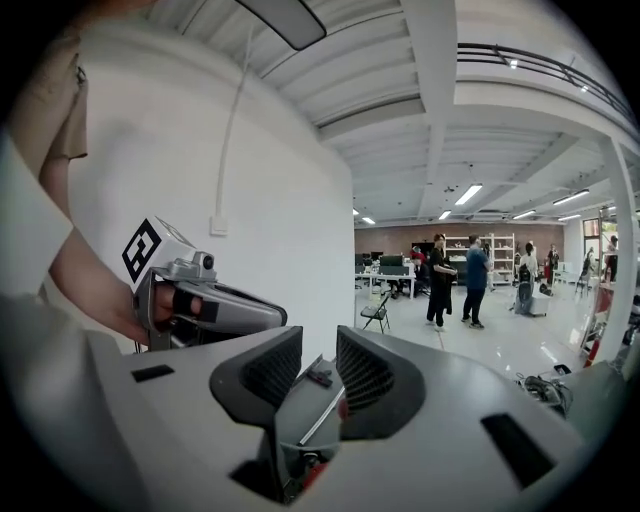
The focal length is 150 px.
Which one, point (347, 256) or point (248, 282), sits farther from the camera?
point (347, 256)

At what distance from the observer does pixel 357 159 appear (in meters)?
2.17

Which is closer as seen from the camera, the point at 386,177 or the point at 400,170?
the point at 400,170

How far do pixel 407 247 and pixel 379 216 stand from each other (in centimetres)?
143.7

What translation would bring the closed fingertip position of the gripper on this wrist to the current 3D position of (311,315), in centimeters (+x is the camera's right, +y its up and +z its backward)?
(-8.0, -52.8, -124.3)

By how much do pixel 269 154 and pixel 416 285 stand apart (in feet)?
16.37

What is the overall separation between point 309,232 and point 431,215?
531.6 cm

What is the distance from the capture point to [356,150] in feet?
6.35

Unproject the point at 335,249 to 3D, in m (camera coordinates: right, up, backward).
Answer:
(0.176, 0.046, -1.797)

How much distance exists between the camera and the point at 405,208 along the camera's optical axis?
443.9cm

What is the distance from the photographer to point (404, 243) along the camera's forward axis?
187.21 inches

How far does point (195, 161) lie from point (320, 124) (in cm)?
146.2

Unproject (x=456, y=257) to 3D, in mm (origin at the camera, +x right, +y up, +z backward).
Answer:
(5178, -159, -4625)

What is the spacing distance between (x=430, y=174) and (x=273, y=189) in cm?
261.0

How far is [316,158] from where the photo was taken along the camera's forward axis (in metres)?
1.45

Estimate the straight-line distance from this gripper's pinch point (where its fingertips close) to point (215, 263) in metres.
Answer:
0.75

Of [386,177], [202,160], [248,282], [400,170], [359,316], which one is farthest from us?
[359,316]

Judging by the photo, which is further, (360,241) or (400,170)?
(360,241)

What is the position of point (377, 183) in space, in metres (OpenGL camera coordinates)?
(1.227, 1.513, -2.989)

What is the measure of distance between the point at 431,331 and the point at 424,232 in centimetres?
364.5

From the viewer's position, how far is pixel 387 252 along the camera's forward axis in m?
4.88

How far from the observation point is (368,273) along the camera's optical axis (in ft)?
13.91

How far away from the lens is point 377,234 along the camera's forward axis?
4916mm

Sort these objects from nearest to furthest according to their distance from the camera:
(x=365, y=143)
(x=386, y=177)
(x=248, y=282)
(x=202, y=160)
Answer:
(x=202, y=160) < (x=248, y=282) < (x=365, y=143) < (x=386, y=177)

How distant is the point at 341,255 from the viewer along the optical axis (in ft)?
6.36

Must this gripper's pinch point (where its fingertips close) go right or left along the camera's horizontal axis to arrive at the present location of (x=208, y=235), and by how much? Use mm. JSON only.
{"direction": "left", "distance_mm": 535}

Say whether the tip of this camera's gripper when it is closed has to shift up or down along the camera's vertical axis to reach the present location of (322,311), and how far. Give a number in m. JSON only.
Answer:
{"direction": "down", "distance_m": 0.556}
